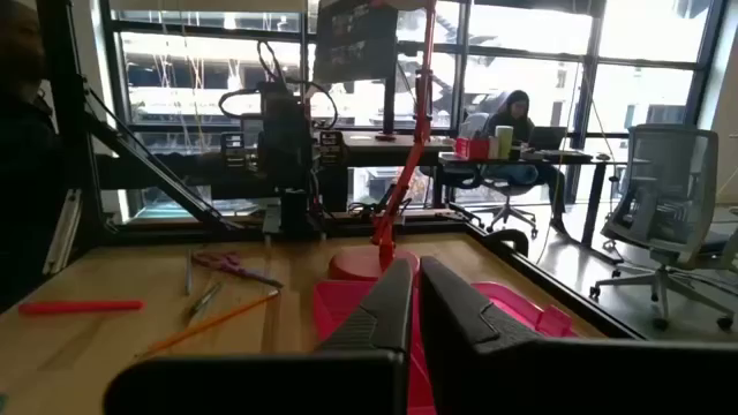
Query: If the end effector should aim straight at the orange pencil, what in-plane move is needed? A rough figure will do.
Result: Left: 21 centimeters and down: 22 centimeters
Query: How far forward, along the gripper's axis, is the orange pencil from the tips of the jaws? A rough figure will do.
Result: 27 centimeters
